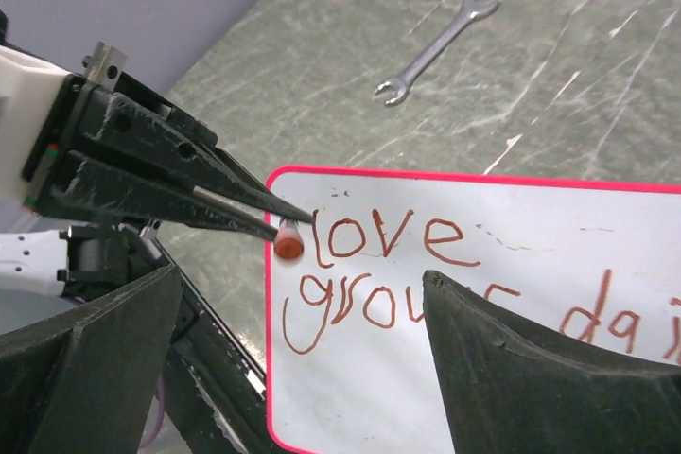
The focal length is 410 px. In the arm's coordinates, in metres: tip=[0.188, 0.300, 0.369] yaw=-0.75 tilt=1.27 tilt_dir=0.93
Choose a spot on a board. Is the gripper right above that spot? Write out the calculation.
Board: pixel (582, 253)
Going straight down, the gripper lands at: (395, 345)
Error right in the image ≈ 0.149 m
Error up in the image ≈ 0.057 m
Image right, in the arm's axes = (cos(yaw), sin(yaw)) = (cos(-0.75), sin(-0.75)) = (0.732, -0.682)
Image up, in the arm's axes = (-sin(yaw), cos(yaw)) = (0.682, 0.732)
Move = error right × image right + error up × image up = 0.149 × (0.732, -0.682) + 0.057 × (0.682, 0.732) = (0.148, -0.060) m
Goal = tip + move = (0.188, 0.300) + (0.148, -0.060) = (0.336, 0.240) m
Length of the move = √(0.148² + (-0.060)²) = 0.160 m
Lined up (within 0.02 m)? 0.160 ≥ 0.02, so no
